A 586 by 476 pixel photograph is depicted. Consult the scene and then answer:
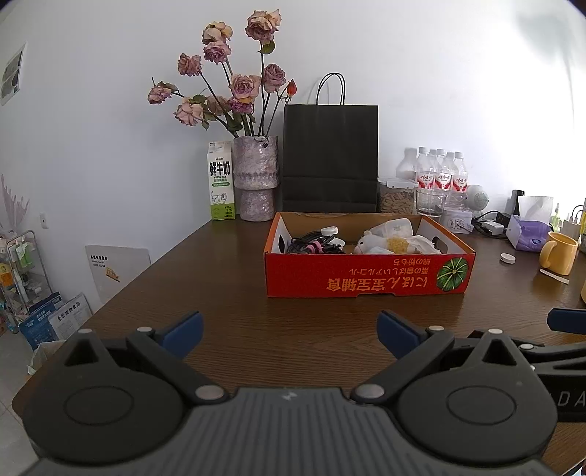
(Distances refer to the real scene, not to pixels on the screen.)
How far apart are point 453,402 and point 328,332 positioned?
0.284 meters

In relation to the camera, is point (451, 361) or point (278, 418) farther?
point (451, 361)

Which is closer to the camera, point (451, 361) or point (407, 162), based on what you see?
point (451, 361)

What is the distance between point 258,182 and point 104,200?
73.8 centimetres

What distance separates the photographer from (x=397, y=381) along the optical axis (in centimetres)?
6.0

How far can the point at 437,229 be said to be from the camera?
19.47 inches

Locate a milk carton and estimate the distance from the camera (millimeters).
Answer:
[220,181], 763 millimeters

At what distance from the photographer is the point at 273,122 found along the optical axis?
76.8cm

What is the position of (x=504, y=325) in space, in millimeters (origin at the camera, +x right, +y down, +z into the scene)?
(309, 116, 292)

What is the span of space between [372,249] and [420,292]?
0.102m

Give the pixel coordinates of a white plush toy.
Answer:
[381,243]

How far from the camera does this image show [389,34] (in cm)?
61.3

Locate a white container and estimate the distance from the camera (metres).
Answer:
(396,227), 0.498 metres

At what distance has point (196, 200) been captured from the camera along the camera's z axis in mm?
900

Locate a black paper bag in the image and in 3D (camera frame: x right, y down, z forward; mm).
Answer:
[330, 157], at (105, -231, 690)

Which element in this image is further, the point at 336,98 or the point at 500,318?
the point at 336,98

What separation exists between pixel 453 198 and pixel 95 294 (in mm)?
1637

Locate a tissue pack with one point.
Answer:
(527,238)

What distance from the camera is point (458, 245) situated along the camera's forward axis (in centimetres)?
41.0

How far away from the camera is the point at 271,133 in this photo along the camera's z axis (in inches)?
30.67

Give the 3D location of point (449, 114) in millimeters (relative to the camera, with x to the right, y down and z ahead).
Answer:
(498, -408, 678)

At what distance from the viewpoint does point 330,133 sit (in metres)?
0.671

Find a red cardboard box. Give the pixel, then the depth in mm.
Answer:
(366, 276), 375 mm
